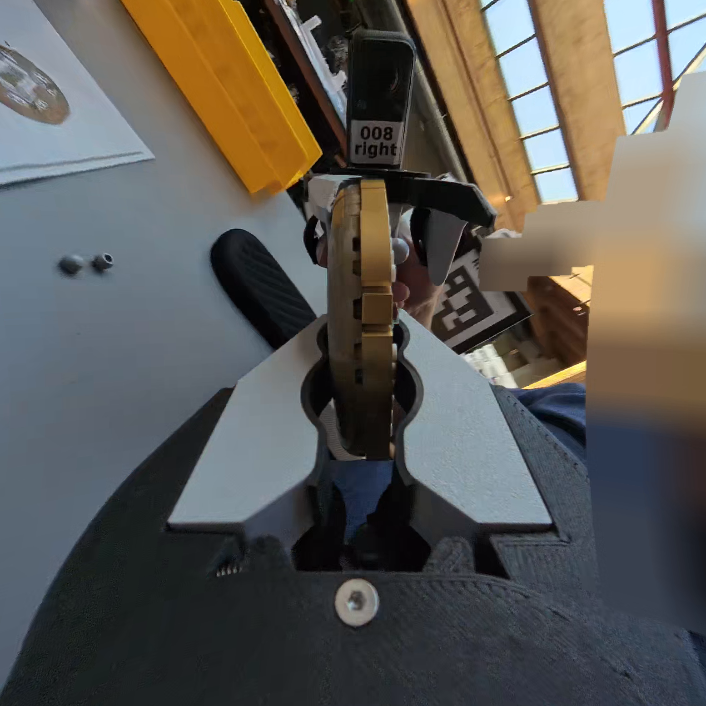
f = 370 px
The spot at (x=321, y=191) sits 17 cm from the camera.
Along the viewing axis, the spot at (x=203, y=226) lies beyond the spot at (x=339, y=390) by 27 cm.
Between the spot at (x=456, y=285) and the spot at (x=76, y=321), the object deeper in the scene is the spot at (x=456, y=285).
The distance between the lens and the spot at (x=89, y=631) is 5 cm.
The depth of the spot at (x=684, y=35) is 447 cm.
